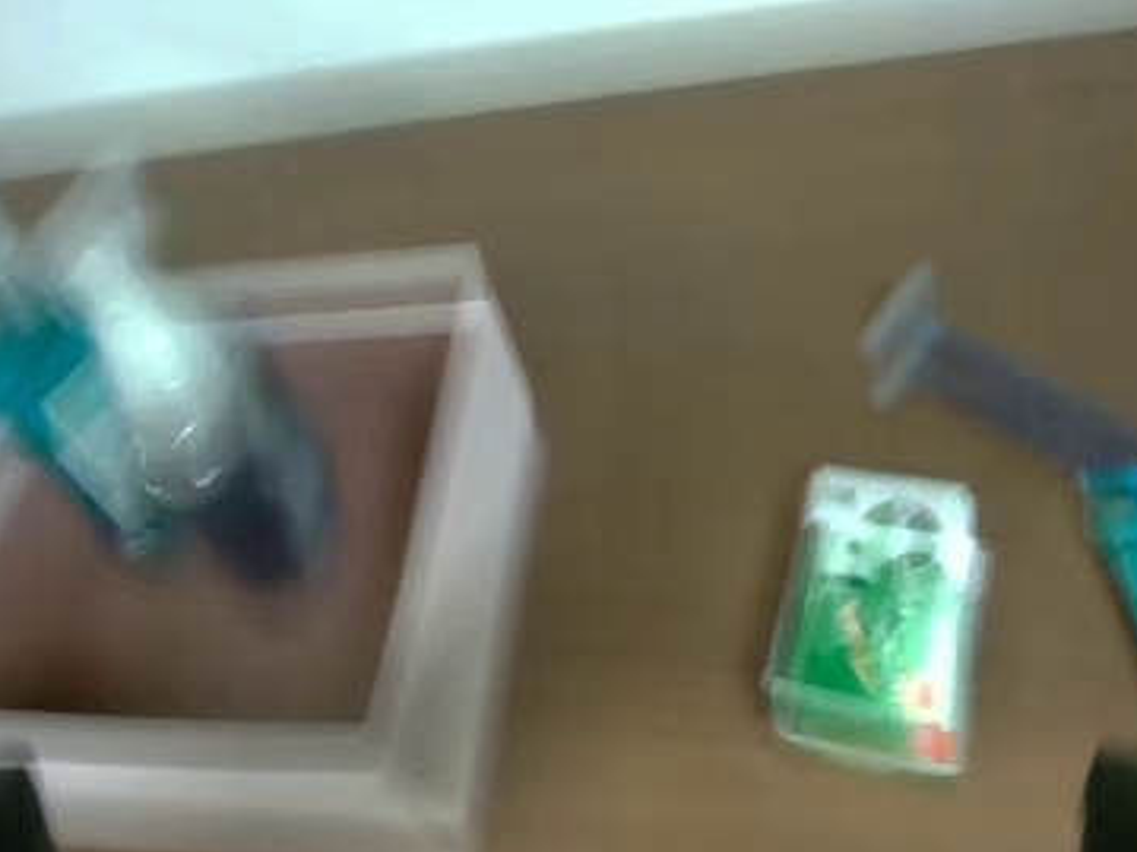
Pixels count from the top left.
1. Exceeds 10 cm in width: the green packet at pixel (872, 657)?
Nope.
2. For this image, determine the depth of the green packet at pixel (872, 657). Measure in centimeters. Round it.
Roughly 33 cm from the viewpoint.
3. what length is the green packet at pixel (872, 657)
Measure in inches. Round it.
About 4 in.
